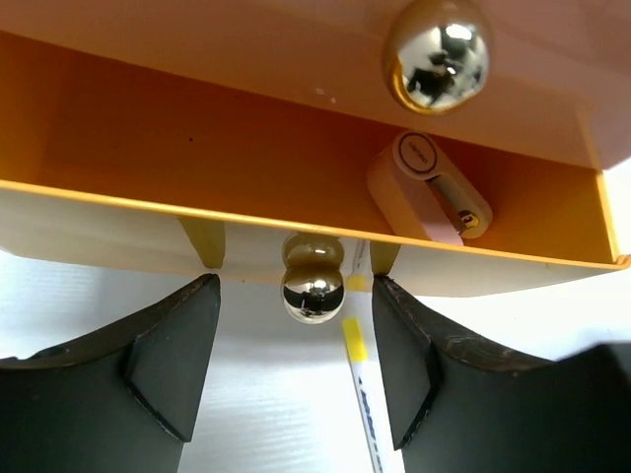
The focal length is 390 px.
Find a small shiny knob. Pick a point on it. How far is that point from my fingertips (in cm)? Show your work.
Where the fingertips would meet: at (294, 283), depth ≈ 14.9 cm
Small shiny knob: at (437, 48), depth ≈ 7.8 cm
Ahead = object depth − fingertip depth = 7.8 − 14.9 = -7.1 cm
Right of the fingertips ≈ 3.2 cm
Down from the fingertips ≈ -5.6 cm
Total distance = √(ahead² + right² + down²) = √((-7.1)² + 3.2² + (-5.6)²) = 9.6 cm
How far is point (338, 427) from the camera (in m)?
0.26
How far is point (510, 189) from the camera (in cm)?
18.8
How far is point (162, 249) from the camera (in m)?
0.14
